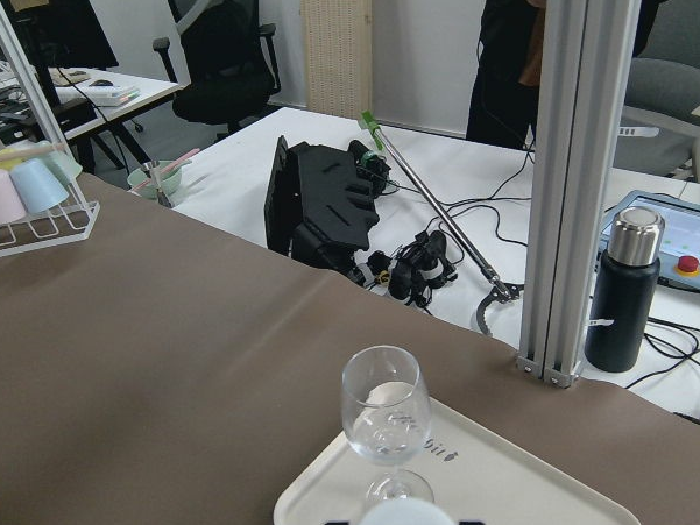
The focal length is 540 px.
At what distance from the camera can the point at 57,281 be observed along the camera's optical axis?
0.949 m

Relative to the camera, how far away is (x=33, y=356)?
2.625ft

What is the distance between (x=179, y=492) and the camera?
0.592 m

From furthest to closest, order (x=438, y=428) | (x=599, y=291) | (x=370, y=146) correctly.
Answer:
(x=370, y=146)
(x=599, y=291)
(x=438, y=428)

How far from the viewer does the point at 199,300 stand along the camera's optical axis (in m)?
0.851

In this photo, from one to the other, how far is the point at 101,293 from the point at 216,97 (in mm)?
2132

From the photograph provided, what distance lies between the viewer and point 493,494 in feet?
1.772

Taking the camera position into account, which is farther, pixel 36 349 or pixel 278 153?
pixel 278 153

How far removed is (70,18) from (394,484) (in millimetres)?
1907

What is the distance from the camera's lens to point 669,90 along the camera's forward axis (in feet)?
6.376

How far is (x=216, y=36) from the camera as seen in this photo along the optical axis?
296.9 centimetres

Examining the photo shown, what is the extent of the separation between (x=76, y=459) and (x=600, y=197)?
64.4cm

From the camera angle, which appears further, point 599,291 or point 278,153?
point 278,153

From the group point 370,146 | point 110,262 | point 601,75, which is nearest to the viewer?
point 601,75

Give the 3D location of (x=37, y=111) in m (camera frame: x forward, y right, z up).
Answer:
(1.171, -0.677, 0.329)

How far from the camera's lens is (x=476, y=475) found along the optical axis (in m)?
0.558

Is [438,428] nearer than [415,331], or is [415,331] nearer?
[438,428]

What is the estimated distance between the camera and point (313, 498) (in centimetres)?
56.3

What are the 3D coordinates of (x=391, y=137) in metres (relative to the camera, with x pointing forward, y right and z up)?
(1.472, 0.115, 0.342)

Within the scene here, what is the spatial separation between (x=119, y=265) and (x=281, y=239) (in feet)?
0.953

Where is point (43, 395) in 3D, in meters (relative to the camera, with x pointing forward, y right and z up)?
(0.737, -0.415, -0.180)

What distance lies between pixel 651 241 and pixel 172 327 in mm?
657

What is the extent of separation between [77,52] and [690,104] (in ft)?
7.159
